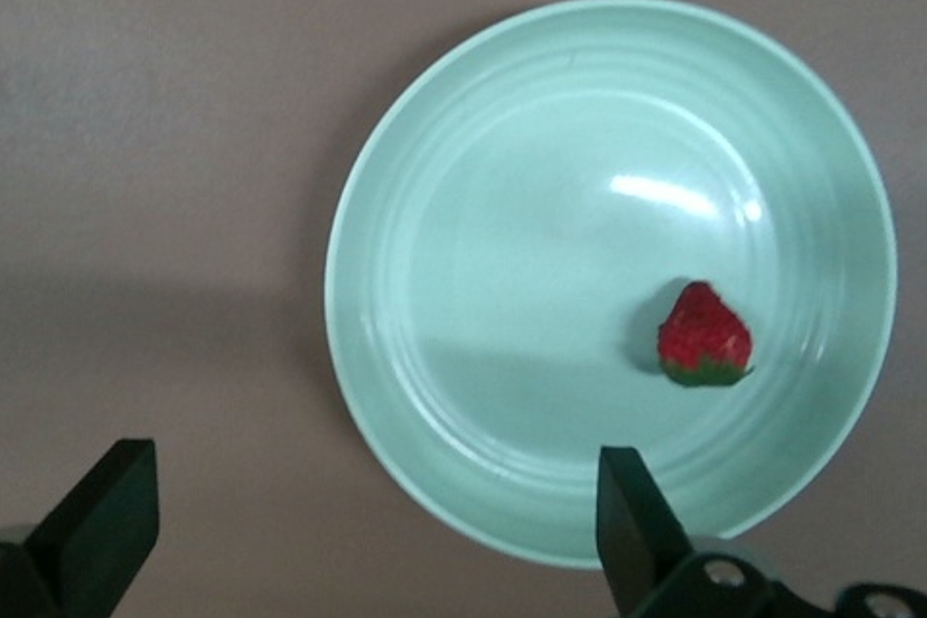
<question>Gripper yanks the strawberry located at 703,337 sideways, camera view: which way does it go, left or right?</question>
<answer>left</answer>
<question>Is the horizontal gap from the strawberry located at 703,337 to the left edge bigger than half the image width?</question>
<answer>yes</answer>
